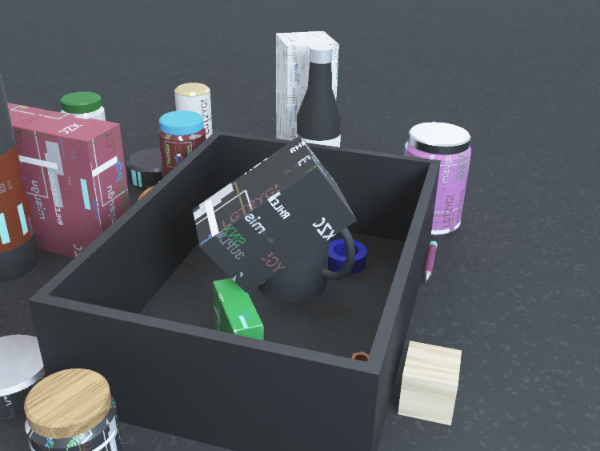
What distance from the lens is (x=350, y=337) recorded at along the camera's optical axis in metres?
0.705

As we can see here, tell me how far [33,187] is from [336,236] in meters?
0.385

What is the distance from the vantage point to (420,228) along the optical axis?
674 millimetres

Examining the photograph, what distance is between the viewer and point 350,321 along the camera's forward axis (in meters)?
0.729

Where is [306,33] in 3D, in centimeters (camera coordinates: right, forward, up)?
(1.0, 97.0, 28.0)

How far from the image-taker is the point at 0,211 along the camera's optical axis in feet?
2.465

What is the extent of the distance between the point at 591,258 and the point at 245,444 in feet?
1.736

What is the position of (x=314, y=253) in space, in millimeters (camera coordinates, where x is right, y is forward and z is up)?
(15, 734, -31)

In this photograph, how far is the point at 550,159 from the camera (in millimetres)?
1119

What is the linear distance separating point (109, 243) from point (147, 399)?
16.2cm

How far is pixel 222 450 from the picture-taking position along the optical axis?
1.891ft

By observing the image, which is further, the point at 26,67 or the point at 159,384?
the point at 26,67

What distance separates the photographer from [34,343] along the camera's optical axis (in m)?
0.642

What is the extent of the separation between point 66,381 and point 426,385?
0.994 ft

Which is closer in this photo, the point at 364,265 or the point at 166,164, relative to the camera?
the point at 364,265

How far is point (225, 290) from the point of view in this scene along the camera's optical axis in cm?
64.7

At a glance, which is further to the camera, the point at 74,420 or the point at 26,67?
the point at 26,67
